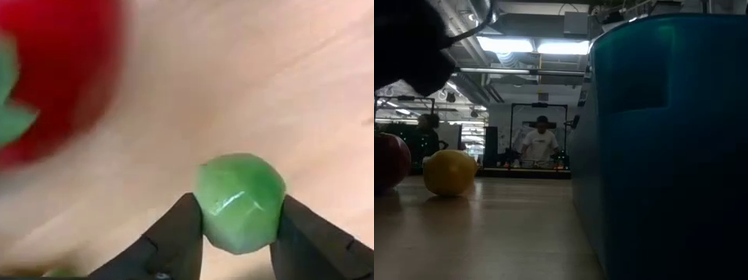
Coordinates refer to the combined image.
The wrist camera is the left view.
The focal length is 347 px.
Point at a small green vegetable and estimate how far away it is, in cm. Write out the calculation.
Position in the image: (238, 201)
Opposite edges: (227, 251), (247, 153)
Apparent size = sqrt((247 - 227)^2 + (251 - 153)^2) = 100 px
Physical size ≈ 2.9 cm
Distance = focal length * physical size / apparent size = 347 * 2.9 / 100 = 10.1 cm
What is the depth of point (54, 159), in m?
0.142
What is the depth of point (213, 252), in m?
0.185
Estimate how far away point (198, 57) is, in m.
0.131
